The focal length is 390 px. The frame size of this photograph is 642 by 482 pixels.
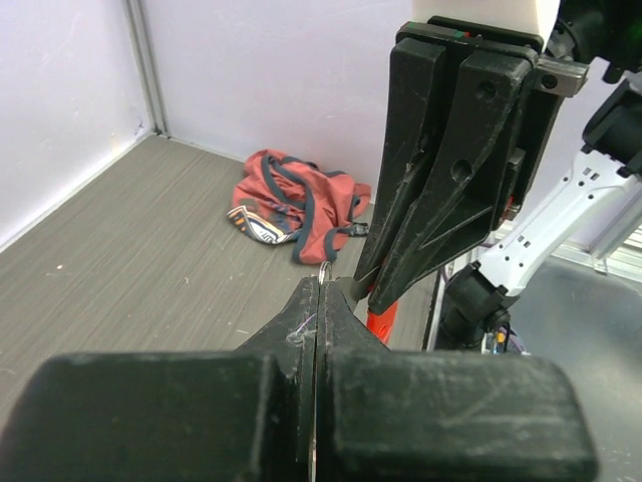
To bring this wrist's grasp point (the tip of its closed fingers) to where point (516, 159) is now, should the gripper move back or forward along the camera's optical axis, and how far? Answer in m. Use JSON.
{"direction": "forward", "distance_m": 0.032}

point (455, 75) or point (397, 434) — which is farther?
point (455, 75)

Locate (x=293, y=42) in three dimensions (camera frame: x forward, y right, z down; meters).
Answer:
(0.720, -0.051, -0.368)

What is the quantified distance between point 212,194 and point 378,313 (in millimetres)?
666

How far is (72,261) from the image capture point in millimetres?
654

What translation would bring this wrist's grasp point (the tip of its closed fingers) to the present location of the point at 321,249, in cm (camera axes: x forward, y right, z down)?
(54.4, 0.3, -0.5)

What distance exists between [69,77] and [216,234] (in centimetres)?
38.5

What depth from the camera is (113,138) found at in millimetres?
853

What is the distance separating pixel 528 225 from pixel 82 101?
0.802 metres

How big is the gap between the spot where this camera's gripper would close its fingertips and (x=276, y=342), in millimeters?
64

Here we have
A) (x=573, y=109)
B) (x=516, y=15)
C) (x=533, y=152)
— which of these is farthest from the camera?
(x=573, y=109)

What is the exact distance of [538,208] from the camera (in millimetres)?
491

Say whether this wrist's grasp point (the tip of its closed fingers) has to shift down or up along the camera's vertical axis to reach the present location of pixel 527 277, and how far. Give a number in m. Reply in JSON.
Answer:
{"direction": "down", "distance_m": 0.028}

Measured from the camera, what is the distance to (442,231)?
193 mm

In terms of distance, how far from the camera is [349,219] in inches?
30.12

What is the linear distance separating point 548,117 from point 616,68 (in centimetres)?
11.8

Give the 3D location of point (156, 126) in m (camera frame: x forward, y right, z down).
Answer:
(0.955, -0.401, -0.285)

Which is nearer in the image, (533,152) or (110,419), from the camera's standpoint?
(110,419)

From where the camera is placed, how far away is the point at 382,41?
2.186 ft

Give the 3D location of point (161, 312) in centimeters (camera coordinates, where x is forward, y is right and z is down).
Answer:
(60.6, -24.8, 10.9)

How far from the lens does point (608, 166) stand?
0.435 metres

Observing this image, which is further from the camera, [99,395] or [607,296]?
[607,296]

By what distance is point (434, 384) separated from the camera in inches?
1.32

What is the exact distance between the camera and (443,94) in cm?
17.0

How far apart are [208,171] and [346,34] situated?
394mm

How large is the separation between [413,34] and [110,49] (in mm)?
810

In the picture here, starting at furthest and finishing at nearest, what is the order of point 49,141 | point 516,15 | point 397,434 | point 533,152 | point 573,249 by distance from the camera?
point 573,249, point 49,141, point 533,152, point 516,15, point 397,434
